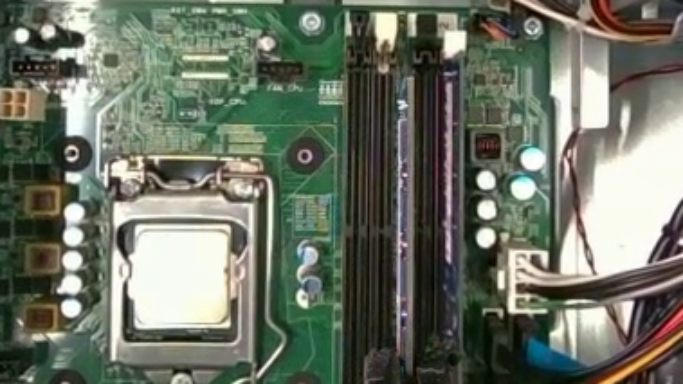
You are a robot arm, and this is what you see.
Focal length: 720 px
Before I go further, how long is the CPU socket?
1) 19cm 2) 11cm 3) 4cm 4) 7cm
4) 7cm
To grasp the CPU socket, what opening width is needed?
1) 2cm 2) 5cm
2) 5cm
